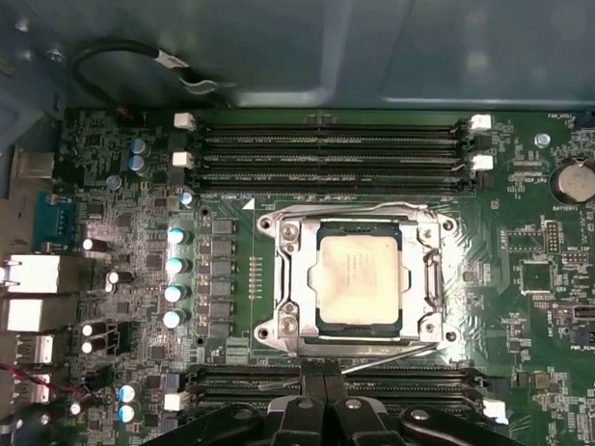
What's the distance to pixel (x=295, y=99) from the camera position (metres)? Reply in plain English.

From where the picture was taken, pixel (x=295, y=99) is about 0.205 metres away.

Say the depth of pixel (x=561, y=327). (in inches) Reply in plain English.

The distance from the camera to pixel (x=561, y=327) is 7.5 inches.

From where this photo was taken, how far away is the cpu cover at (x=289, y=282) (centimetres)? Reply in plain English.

The estimated depth of the cpu cover at (x=289, y=282) from the camera is 19.0 centimetres.

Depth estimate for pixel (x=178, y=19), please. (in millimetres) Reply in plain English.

From where the picture was taken, pixel (x=178, y=19) is about 142 millimetres away.

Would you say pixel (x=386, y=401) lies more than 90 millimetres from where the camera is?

yep

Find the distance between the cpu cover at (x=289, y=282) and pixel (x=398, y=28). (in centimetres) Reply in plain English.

The real-world distance between the cpu cover at (x=289, y=282) and pixel (x=398, y=28) is approximately 12.0 centimetres.

